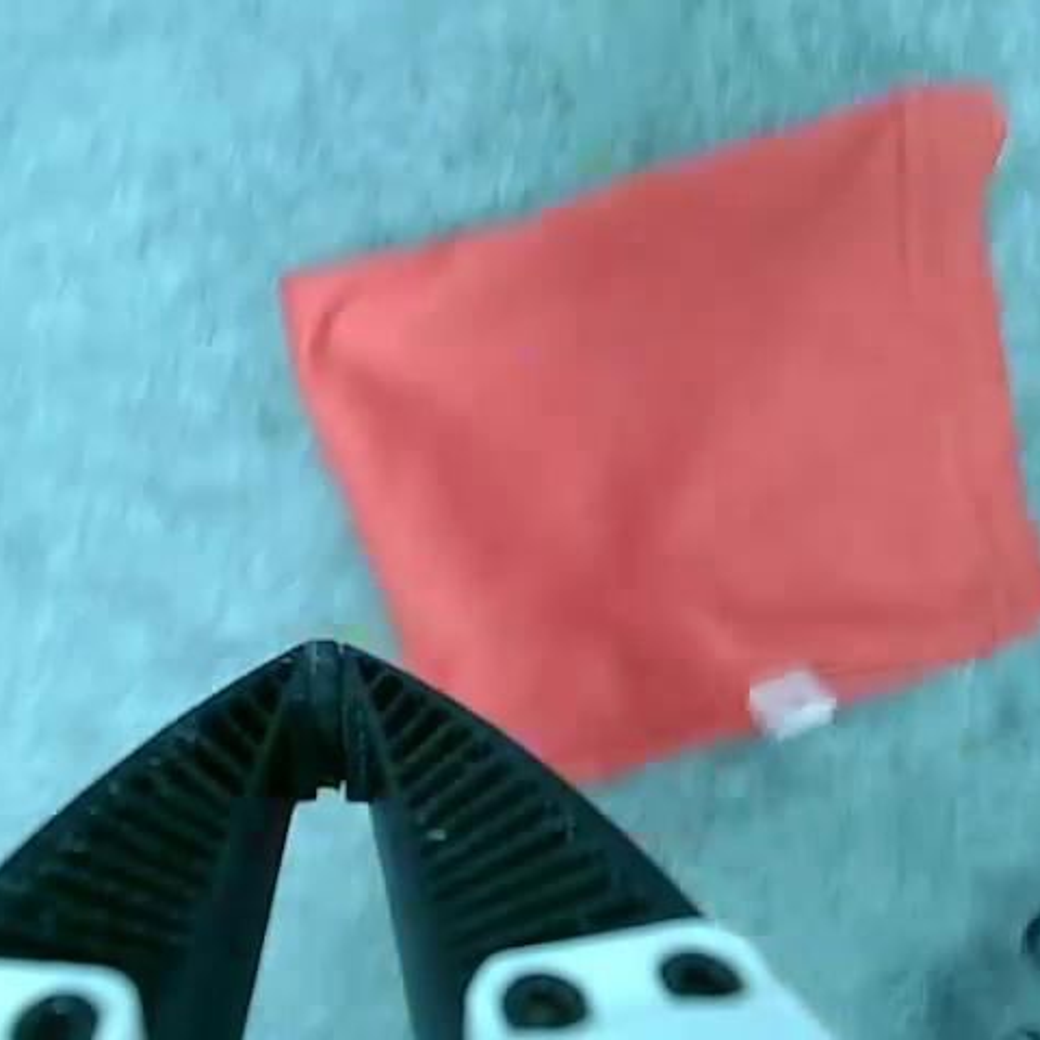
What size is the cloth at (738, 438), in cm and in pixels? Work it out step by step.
Physical span: about 17.5 cm
Opposite edges: (367, 550), (1002, 359)
Apparent span = sqrt((1002 - 367)^2 + (550 - 359)^2) = 663 px
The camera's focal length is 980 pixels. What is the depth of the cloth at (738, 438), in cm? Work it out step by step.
Distance from the camera = focal length * physical span / apparent span = 980 * 17.5 / 663 = 25.9 cm
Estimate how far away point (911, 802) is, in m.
0.276
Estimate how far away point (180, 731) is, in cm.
10.9
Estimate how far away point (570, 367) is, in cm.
25.8
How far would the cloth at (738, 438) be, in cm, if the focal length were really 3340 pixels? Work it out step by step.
Distance from the camera = focal length * physical span / apparent span = 3340 * 17.5 / 663 = 88.2 cm
